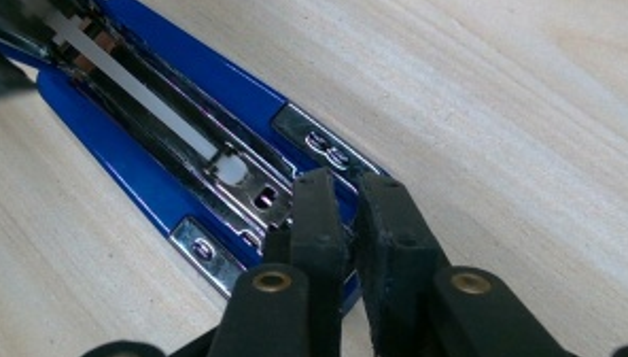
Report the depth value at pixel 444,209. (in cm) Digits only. 13.6
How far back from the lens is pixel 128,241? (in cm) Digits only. 14.8
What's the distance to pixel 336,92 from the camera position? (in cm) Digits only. 15.2
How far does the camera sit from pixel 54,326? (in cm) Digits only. 14.4
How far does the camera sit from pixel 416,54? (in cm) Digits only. 15.1
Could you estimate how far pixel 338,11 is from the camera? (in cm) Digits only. 16.0
